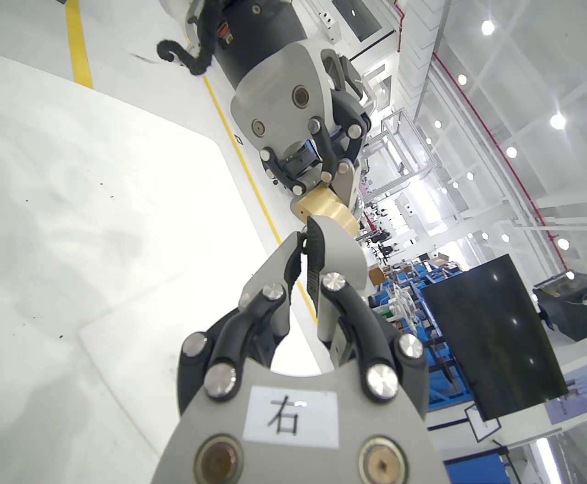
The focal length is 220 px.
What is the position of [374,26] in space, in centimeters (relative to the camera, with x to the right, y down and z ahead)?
(181.3, -513.2, 525.8)

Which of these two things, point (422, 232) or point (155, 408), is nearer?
point (155, 408)

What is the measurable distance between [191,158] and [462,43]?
5.873 meters

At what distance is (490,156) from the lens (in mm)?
4385

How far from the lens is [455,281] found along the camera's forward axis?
1.855 m

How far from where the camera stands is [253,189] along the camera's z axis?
248.2cm

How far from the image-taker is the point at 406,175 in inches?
126.39

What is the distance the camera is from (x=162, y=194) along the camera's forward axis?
413 mm

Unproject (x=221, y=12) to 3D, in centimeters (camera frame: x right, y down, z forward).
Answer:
(-4.6, -12.4, 11.5)

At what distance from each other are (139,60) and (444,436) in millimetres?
4874

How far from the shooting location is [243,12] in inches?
4.49

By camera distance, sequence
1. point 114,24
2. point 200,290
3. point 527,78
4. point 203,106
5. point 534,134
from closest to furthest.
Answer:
1. point 200,290
2. point 114,24
3. point 203,106
4. point 527,78
5. point 534,134

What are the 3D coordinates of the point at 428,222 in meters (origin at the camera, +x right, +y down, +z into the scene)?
(3.607, -0.223, 6.223)

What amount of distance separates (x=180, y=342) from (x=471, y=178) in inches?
271.20

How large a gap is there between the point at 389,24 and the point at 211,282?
7.342 meters

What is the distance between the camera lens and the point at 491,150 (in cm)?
433.7

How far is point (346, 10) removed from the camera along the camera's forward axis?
5.383 m

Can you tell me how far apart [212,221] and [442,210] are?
22.780 ft

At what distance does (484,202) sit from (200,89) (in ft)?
21.184

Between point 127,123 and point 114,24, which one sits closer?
point 127,123

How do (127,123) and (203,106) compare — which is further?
(203,106)

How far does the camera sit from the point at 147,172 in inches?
15.94

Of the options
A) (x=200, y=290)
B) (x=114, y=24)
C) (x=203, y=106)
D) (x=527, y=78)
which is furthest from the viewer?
(x=527, y=78)
